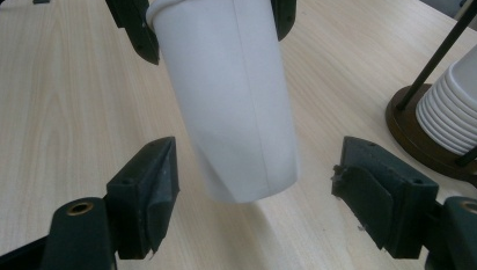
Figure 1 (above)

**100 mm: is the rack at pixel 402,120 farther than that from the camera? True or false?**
True

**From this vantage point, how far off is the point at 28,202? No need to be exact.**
About 176 mm

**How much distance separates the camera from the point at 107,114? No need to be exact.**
About 229 mm

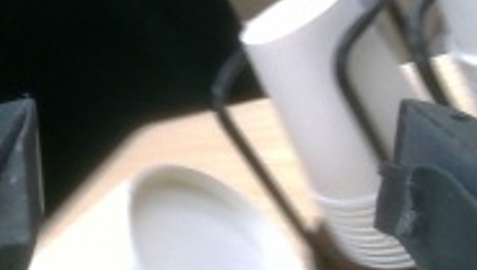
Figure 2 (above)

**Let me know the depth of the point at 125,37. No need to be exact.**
About 1532 mm

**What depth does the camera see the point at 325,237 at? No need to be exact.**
About 336 mm

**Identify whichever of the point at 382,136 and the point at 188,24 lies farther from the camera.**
The point at 188,24

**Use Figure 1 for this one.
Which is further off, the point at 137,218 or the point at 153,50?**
The point at 153,50

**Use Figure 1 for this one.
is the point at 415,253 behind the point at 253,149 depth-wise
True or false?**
False

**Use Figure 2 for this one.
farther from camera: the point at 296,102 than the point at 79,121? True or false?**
False

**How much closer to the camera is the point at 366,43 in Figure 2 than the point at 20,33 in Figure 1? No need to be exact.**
48 mm

